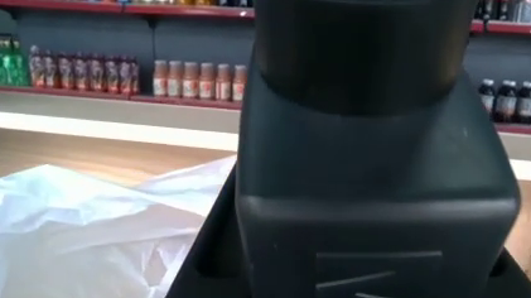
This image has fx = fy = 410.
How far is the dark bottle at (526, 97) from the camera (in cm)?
161.0
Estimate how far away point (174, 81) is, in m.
1.665
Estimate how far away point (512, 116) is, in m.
1.568
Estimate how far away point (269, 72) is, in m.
0.063
